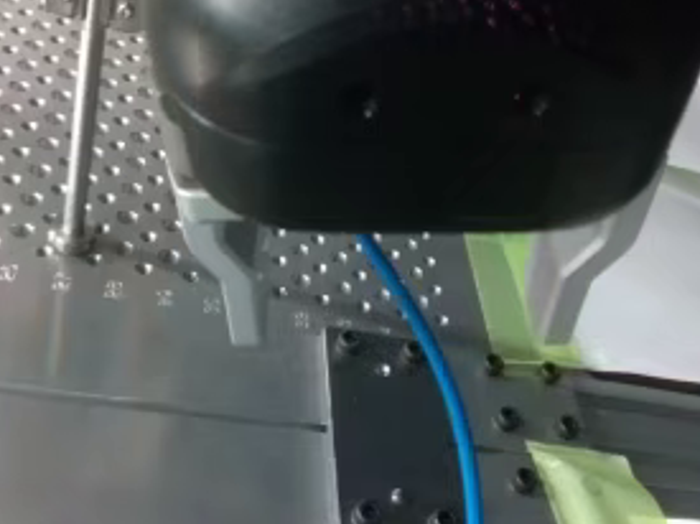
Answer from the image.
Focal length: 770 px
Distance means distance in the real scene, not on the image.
* **the spot at column 26, row 273 distance from the spot at column 197, row 454:** 4.0in.
* **the spot at column 630, row 387 vs the spot at column 3, row 436 farther:** The spot at column 630, row 387.
* **the spot at column 39, row 97 z distance from camera:** 15.1in.
* **direct distance the spot at column 47, row 293–the spot at column 630, row 387:** 10.7in.
